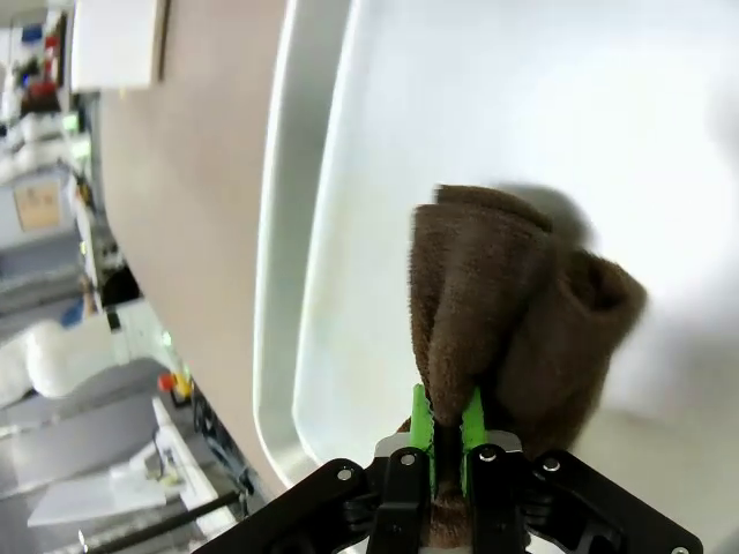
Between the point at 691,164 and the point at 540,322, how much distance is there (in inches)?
2.56

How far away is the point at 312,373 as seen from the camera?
264 millimetres

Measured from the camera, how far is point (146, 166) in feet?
1.508

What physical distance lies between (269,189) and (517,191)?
124 mm

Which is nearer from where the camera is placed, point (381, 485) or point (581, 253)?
point (381, 485)

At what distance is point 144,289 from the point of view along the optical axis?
1.978ft

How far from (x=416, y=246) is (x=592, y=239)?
5.7 cm

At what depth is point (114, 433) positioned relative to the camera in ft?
8.961

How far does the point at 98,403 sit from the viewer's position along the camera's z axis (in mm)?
2848

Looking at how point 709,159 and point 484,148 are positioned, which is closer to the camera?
point 709,159

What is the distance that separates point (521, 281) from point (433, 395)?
0.043 metres

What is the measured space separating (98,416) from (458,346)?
3.543 m

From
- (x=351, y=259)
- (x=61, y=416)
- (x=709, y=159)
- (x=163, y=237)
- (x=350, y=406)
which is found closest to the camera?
(x=709, y=159)

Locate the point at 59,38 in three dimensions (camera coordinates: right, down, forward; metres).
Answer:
(-1.391, -1.149, 1.303)

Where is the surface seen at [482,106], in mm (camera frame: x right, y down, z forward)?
(42, -64, 134)

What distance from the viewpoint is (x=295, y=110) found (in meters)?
0.186

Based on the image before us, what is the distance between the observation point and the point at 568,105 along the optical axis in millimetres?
111

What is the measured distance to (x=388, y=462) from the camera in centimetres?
10.0

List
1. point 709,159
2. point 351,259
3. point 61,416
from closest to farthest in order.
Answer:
point 709,159
point 351,259
point 61,416

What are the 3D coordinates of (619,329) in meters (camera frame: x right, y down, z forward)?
(0.076, 0.012, 0.109)

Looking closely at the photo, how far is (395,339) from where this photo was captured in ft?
0.650

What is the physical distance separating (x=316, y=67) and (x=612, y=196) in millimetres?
139

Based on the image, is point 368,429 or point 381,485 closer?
point 381,485
